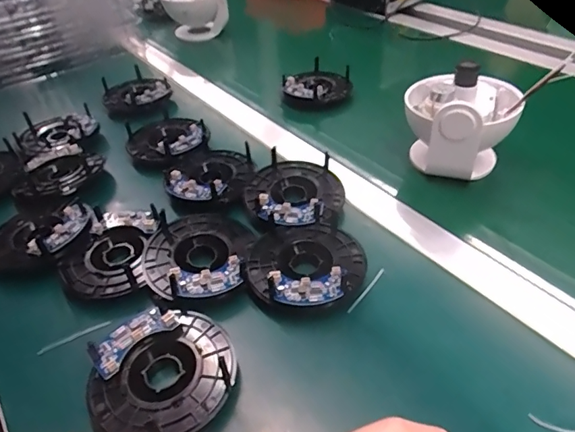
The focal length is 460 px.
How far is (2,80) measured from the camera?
2.531 ft

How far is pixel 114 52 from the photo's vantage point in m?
0.868

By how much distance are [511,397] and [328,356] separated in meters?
0.127

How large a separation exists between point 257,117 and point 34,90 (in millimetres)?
564

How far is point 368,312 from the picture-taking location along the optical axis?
1.222 ft

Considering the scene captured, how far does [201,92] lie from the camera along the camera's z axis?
1.032m

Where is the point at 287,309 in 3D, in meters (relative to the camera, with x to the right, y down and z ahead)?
(0.000, 0.076, 0.371)

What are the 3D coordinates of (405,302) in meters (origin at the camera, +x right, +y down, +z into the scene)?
(0.098, 0.072, 0.383)

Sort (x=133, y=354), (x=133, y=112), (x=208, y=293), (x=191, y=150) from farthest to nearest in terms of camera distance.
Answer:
(x=133, y=112) > (x=191, y=150) > (x=208, y=293) > (x=133, y=354)

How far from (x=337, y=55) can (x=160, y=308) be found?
0.849m

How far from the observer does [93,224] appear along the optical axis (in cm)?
43.6

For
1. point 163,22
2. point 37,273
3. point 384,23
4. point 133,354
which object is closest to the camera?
point 133,354

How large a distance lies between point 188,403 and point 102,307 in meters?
0.131

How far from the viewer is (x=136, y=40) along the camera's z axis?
35.68 inches

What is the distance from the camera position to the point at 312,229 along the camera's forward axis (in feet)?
1.424

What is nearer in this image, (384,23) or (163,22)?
(384,23)

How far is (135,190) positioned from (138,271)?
0.166 m

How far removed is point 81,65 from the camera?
84.0 centimetres

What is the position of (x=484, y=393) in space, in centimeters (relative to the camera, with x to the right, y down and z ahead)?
(13.6, 12.2, 31.6)

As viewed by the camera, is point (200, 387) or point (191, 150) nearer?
point (200, 387)

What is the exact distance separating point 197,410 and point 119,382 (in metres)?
0.062

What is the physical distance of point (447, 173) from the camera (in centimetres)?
49.4

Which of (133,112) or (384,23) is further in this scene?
(384,23)
